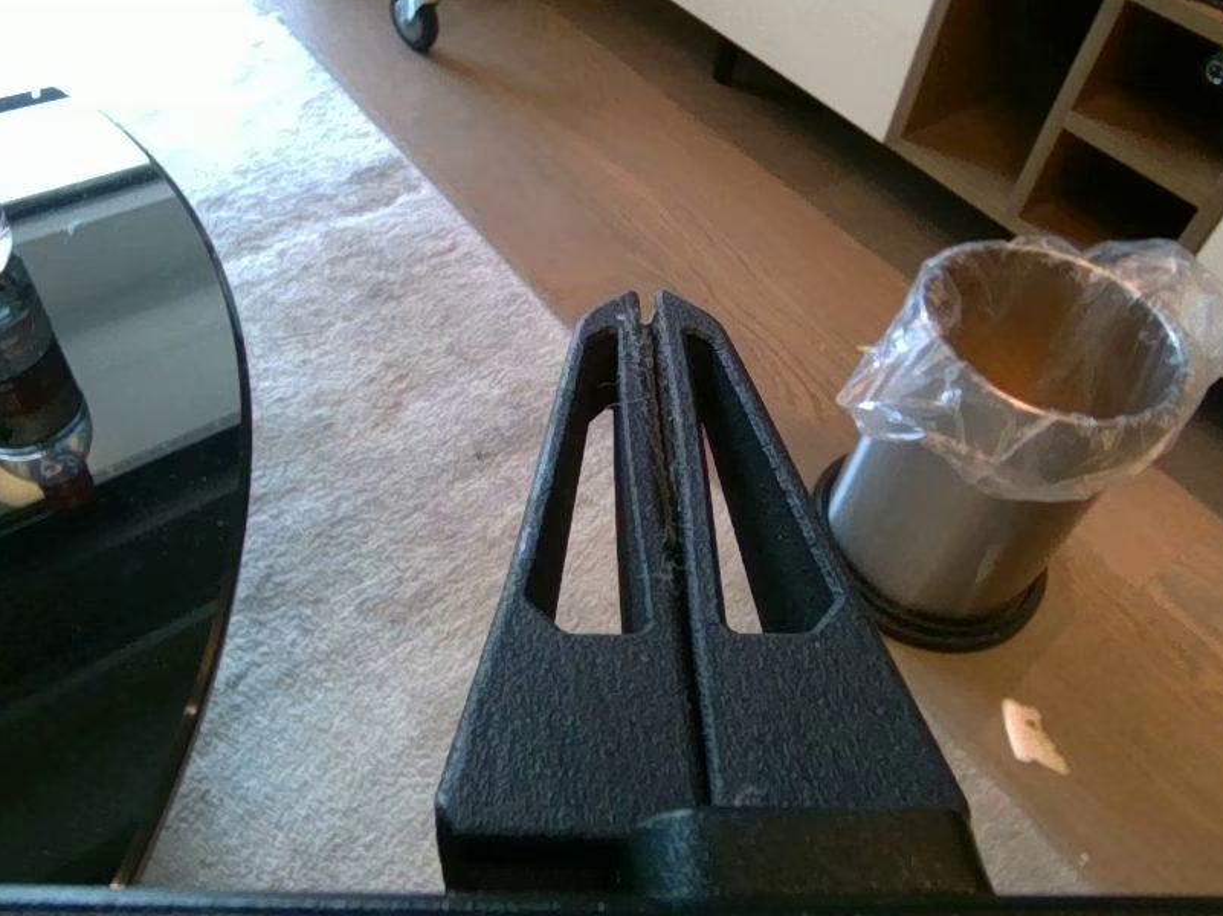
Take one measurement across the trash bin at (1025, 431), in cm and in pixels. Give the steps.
Actual size ~ 17.9 cm
Edges: (893, 324), (1099, 492)
Size in pixels = sqrt((1099 - 893)**2 + (492 - 324)**2) = 266 px
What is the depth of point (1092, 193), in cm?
114.6
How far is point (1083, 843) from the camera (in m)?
0.79
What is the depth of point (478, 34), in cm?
160.7
